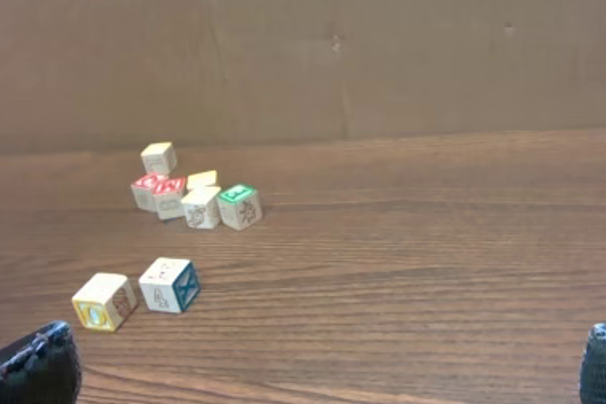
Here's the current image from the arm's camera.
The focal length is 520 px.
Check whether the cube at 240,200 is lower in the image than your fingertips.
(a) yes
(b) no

b

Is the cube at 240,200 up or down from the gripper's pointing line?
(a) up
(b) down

b

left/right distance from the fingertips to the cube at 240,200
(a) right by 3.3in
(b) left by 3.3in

b

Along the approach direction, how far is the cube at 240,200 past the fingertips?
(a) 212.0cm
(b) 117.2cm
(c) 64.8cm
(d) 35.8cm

d

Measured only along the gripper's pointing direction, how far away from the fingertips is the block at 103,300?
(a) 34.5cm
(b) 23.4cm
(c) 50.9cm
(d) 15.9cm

b

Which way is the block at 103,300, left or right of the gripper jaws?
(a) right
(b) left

b

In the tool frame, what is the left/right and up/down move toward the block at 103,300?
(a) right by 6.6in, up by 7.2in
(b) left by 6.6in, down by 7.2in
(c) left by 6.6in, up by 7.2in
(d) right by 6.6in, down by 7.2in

b

